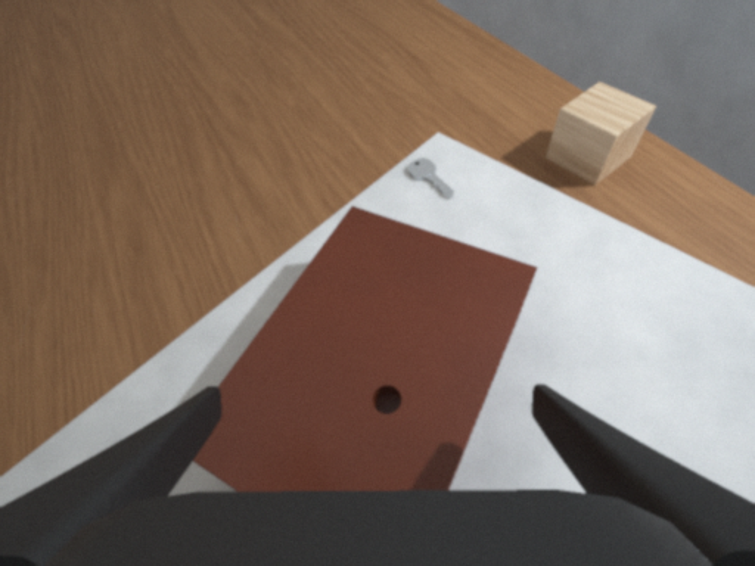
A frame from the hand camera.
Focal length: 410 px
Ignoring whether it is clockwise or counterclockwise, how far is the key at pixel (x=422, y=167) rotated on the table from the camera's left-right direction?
approximately 58°
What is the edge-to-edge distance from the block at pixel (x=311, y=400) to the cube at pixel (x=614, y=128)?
approximately 12.5 cm
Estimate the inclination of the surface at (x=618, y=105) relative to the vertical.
approximately 90°
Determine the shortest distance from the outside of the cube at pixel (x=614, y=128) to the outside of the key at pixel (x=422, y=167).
approximately 8.0 cm
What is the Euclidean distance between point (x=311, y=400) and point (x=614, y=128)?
approximately 24.9 cm
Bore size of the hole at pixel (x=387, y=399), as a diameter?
approximately 1.2 cm
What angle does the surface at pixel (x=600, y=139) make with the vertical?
approximately 1°
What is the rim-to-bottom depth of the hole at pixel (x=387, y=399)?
approximately 1.1 cm
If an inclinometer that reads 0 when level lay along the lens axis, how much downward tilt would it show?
approximately 56°
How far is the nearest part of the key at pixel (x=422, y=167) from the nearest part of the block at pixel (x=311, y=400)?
approximately 7.1 cm
